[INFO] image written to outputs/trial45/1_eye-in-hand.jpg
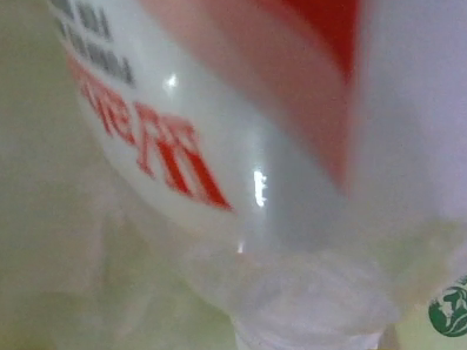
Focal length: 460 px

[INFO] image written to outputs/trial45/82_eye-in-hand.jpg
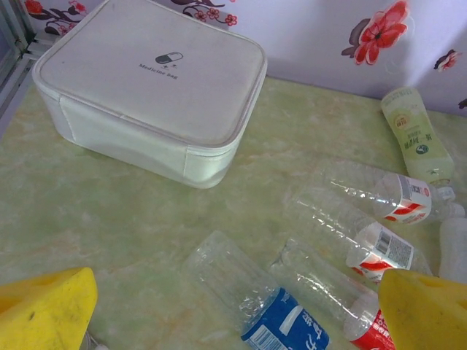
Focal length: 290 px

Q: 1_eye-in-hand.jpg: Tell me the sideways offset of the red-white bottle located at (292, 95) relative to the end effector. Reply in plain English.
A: 15 mm right, roughly.
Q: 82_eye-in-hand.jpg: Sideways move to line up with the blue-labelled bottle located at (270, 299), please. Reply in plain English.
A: Something like 35 mm right.
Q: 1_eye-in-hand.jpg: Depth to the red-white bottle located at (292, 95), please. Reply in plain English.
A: The camera is 79 mm from the red-white bottle located at (292, 95).
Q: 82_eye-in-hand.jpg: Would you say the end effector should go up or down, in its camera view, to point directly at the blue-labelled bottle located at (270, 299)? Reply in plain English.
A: Go down to aim at the blue-labelled bottle located at (270, 299).
